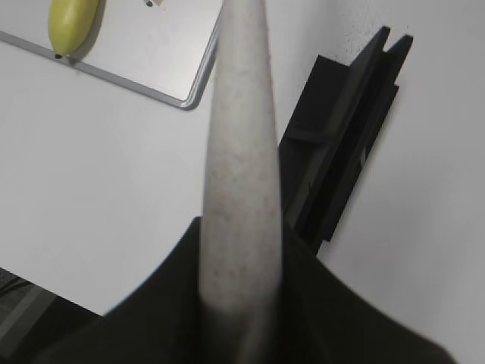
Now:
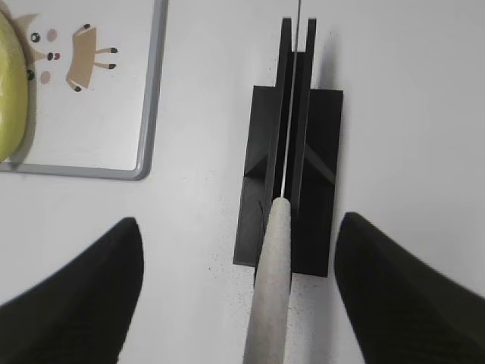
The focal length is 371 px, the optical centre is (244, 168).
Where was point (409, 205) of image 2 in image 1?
[419, 206]
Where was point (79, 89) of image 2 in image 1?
[151, 4]
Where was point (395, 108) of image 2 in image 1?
[442, 116]
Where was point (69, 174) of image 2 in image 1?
[123, 85]
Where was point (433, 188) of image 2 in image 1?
[446, 197]
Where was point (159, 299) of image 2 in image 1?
[180, 218]
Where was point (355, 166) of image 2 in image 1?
[386, 158]
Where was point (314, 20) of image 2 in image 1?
[409, 32]
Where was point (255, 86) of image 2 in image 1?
[319, 56]
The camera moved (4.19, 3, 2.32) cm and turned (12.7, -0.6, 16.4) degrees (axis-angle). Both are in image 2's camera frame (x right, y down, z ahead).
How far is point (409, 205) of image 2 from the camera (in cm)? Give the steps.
Same point in image 1: (419, 206)
Lens distortion: small
With the camera's turn undone = (419, 206) rotated by (-12.7, 0.6, -16.4) degrees = (445, 237)
Shift in x = 445 - 409 = 36 px
Pixels from centre = 445 - 244 = 201 px
Depth = (focal length * move right - pixels from centre * move ahead) / shift = (371 * 4.19 - 201 * 2.32) / 36 = (1554.49 - 466.32) / 36 = 1088.17 / 36 = 30.2 cm
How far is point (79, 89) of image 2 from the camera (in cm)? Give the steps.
Same point in image 1: (151, 4)
Lens distortion: small
With the camera's turn undone = (151, 4) rotated by (-12.7, 0.6, -16.4) degrees = (132, 124)
Shift in x = 132 - 79 = 53 px
Pixels from centre = 132 - 244 = -112 px
Depth = (focal length * move right - pixels from centre * move ahead) / shift = (371 * 4.19 - (-112) * 2.32) / 53 = (1554.49 - (-259.84)) / 53 = 1814.33 / 53 = 34.2 cm
